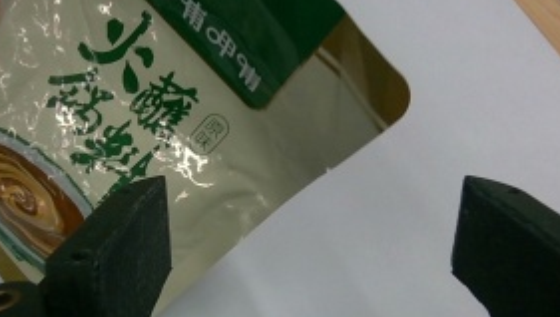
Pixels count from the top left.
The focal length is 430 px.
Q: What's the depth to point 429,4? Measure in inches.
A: Roughly 12.8 in from the viewpoint.
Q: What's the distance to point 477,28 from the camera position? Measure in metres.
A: 0.328 m from the camera.
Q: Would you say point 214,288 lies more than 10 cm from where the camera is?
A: Yes.
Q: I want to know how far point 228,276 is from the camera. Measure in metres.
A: Its depth is about 0.205 m.
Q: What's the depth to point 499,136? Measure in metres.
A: 0.287 m from the camera.
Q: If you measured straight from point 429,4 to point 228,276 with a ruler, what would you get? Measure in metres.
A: I get 0.249 m.
